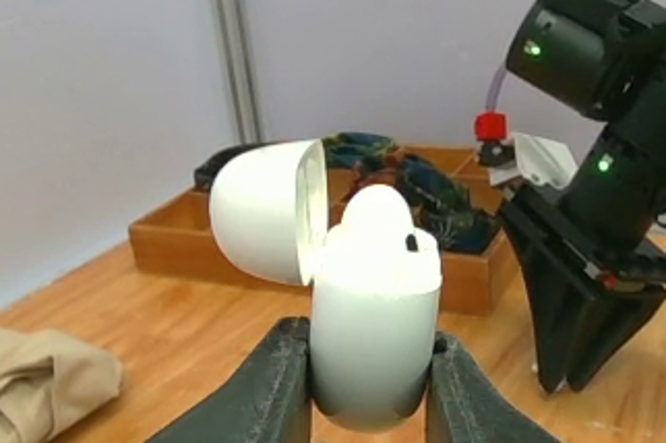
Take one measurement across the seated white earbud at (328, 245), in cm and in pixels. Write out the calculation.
Real size ≈ 4.8 cm
Opposite edges: (268, 148), (421, 396)
Apparent size = √((421 − 268)² + (396 − 148)²) = 291 px
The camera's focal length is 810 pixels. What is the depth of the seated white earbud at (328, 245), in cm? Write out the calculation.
Distance from the camera = focal length × real size / apparent size = 810 × 4.8 / 291 = 13.4 cm
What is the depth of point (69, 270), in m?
0.792
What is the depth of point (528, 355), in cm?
57.6
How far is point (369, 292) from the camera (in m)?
0.120
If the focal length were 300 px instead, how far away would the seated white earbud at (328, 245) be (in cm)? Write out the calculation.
Distance from the camera = focal length × real size / apparent size = 300 × 4.8 / 291 = 4.9 cm
